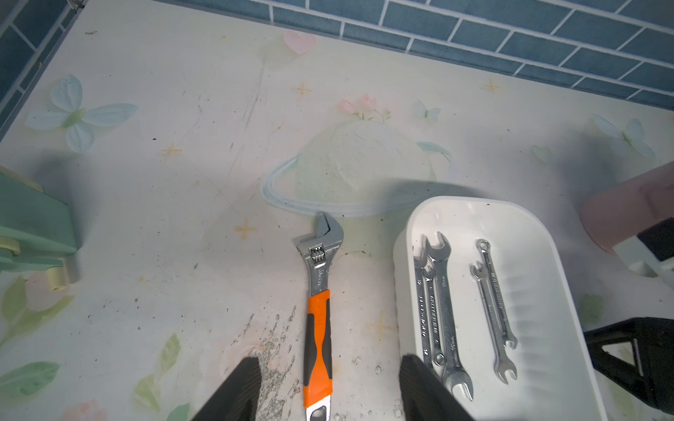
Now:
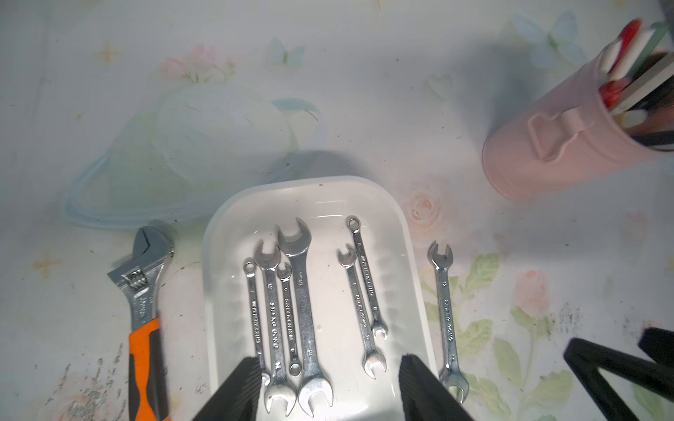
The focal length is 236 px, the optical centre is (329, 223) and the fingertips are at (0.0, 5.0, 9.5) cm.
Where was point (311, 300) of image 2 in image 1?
[451, 302]
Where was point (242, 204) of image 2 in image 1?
[430, 206]
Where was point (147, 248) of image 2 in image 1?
[328, 231]
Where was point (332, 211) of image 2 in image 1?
[468, 231]
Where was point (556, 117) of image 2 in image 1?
[672, 185]
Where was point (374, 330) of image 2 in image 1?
[504, 339]
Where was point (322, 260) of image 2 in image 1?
[458, 270]
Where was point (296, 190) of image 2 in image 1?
[470, 205]
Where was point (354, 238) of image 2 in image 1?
[484, 257]
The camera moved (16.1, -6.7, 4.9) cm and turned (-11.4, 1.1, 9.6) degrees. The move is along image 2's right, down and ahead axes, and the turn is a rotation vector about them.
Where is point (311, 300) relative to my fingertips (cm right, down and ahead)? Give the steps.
Same point in image 1: (451, 302)
Lens distortion: small
With the camera's turn undone = (451, 302) rotated by (11.4, -1.1, -9.6) degrees = (448, 232)
Shift in x = 448 − 311 = 137 px
Pixels from centre = 448 − 329 = 119 px
Depth = (focal length × move right − pixels from centre × move ahead) / shift = (236 × 16.1 − 119 × 4.9) / 137 = (3799.6 − 583.1) / 137 = 3216.5 / 137 = 23.5 cm
Right of the camera ≈ -1.8 cm
Down from the camera ≈ 7.1 cm
From the fingertips = (right, down, depth) − fingertips = (-1.8, 7.1, 23.5) − (0.0, 5.0, 9.5) = (-1.8, 2.1, 14.0) cm
Between the fingers? no
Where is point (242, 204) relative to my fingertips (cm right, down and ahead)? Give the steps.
Same point in image 1: (430, 206)
Lens distortion: small
With the camera's turn undone = (430, 206) rotated by (11.4, -1.1, -9.6) degrees = (420, 141)
Shift in x = 420 − 242 = 178 px
Pixels from centre = 420 − 329 = 91 px
Depth = (focal length × move right − pixels from centre × move ahead) / shift = (236 × 16.1 − 91 × 4.9) / 178 = (3799.6 − 445.9) / 178 = 3353.7 / 178 = 18.8 cm
Right of the camera = (x − centre x) × depth / focal length = (242 − 329) × 18.8 / 236 = -6.9 cm
Down from the camera = (y − centre y) × depth / focal length = (204 − 223) × 18.8 / 236 = -1.5 cm
From the fingertips = (right, down, depth) − fingertips = (-6.9, -1.5, 18.8) − (0.0, 5.0, 9.5) = (-6.9, -6.5, 9.3) cm
Between the fingers? no
